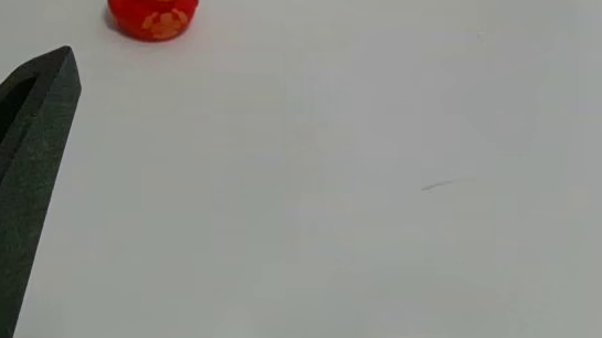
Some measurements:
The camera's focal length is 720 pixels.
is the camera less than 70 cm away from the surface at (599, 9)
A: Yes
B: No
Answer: A
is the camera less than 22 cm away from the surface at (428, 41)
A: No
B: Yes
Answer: A
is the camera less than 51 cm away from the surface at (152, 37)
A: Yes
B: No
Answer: A
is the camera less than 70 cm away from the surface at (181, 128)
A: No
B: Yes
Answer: B
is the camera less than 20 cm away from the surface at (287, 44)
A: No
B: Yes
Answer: A
